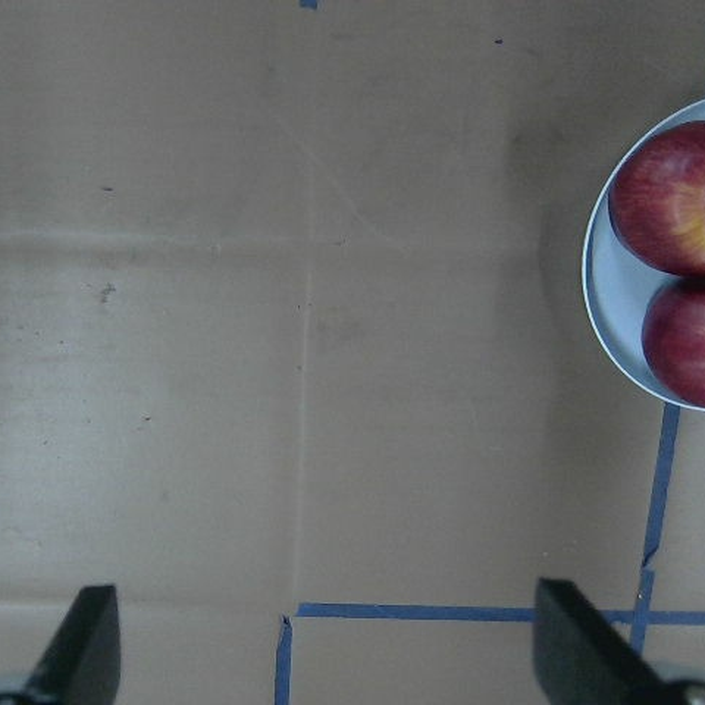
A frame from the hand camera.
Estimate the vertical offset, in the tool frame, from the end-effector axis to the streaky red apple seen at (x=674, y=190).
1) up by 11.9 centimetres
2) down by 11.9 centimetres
1) up by 11.9 centimetres
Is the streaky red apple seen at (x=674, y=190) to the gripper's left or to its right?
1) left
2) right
2) right
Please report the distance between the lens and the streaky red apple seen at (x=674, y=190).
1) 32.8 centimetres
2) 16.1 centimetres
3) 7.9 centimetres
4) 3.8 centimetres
1) 32.8 centimetres
